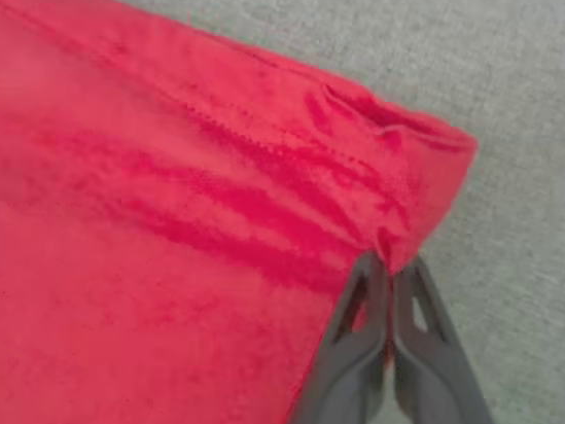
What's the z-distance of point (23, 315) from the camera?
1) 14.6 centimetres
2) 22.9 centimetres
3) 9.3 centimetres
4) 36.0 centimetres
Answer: 1
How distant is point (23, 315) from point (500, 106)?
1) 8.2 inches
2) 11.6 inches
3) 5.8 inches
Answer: 3
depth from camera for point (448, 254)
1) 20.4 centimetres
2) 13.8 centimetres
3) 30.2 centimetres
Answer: 2
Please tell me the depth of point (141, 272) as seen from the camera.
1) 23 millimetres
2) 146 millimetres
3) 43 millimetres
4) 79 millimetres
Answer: 2
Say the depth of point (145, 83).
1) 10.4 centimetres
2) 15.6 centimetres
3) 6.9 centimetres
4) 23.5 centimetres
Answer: 2
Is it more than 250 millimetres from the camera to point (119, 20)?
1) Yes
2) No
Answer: 2
